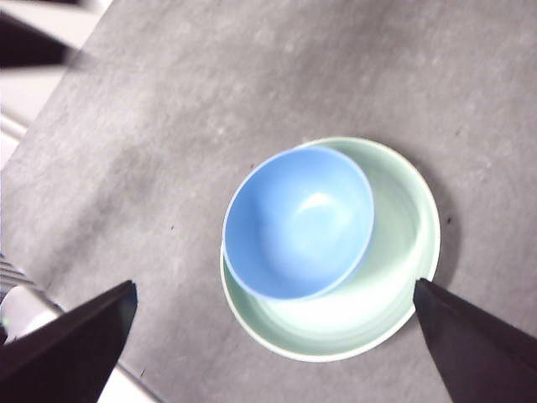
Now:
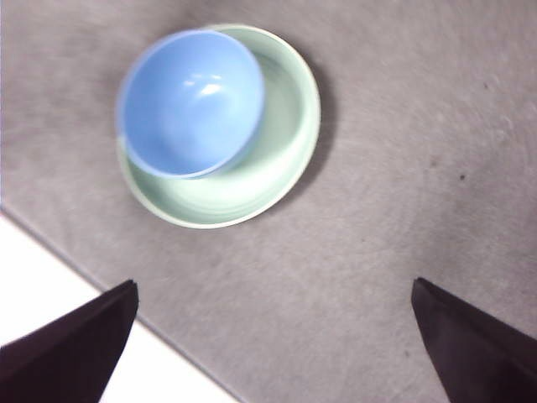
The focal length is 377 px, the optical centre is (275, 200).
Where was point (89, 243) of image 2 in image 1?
hidden
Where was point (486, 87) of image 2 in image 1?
[456, 133]
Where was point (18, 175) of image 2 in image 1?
[70, 277]
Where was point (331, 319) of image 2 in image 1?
[336, 385]
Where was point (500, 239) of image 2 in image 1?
[499, 278]
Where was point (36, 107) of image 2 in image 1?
[87, 217]
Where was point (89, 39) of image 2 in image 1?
[128, 158]
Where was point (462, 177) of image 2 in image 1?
[448, 220]
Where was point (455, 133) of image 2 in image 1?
[434, 180]
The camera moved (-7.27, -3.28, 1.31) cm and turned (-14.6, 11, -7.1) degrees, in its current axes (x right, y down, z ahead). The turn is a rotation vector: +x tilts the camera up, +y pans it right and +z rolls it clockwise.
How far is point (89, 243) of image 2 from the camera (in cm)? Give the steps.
Same point in image 1: hidden, so can't triangulate
Estimated depth ~ 39.2 cm
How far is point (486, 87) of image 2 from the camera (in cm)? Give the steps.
Same point in image 1: (456, 133)
Lens distortion: small
Corrected for the turn = (456, 133) rotated by (14.6, -11, 7.1) degrees = (395, 55)
Disparity in x = 395 - 486 = -91 px
Pixels from centre = 395 - 275 = 120 px
Depth = (focal length * move right - pixels from centre * move ahead) / disparity = (377 * (-7.27) - 120 * 1.31) / (-91) = (-2740.79 - 157.2) / (-91) = -2897.99 / (-91) = 31.8 cm
